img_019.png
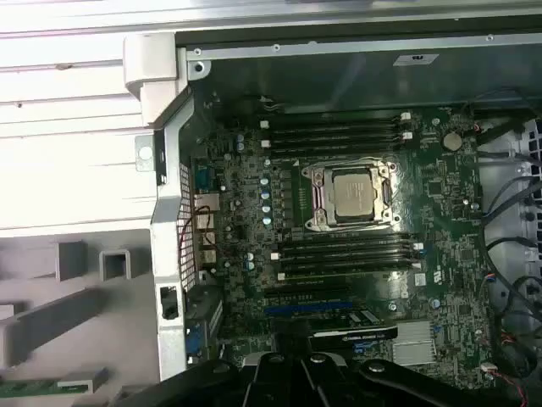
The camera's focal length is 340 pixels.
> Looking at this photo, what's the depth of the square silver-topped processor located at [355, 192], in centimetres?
35.2 cm
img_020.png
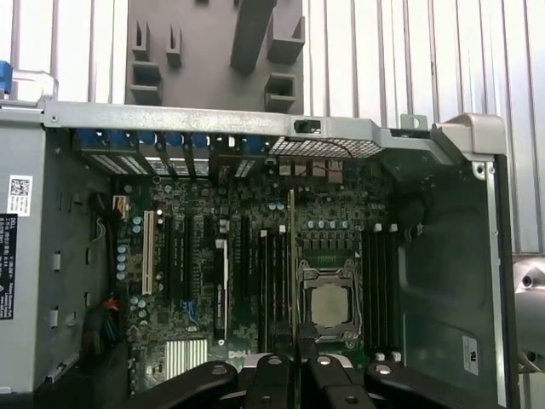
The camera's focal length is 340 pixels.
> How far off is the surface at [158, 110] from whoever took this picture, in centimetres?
22.3 cm
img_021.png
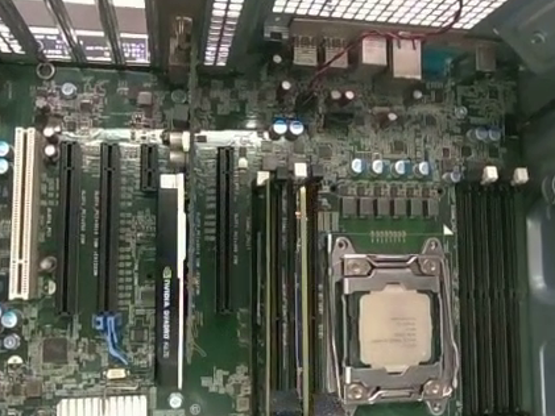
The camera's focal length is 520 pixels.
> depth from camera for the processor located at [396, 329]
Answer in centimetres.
29.3 cm
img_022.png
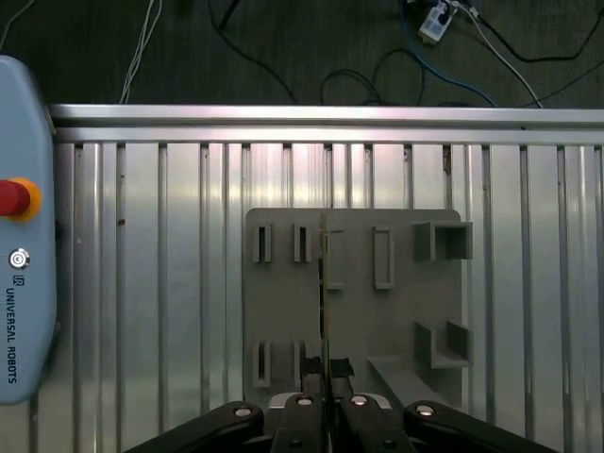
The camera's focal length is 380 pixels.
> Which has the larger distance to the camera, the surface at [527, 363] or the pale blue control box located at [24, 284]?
The surface at [527, 363]
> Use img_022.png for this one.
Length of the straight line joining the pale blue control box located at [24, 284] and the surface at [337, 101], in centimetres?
107.7 cm
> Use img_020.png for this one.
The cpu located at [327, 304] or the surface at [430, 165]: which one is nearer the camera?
The surface at [430, 165]
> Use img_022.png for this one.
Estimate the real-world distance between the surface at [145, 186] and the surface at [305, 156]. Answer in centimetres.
15.6 cm
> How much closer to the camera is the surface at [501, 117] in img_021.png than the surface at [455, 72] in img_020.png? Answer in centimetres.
13.9 cm
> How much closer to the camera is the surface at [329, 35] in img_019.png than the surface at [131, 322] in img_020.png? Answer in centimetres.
13.8 cm
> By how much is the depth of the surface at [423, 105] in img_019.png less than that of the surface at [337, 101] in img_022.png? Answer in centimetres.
85.1 cm
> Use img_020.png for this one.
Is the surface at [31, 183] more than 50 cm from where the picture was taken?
No
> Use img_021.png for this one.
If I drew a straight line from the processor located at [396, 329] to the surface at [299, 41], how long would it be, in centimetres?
16.9 cm
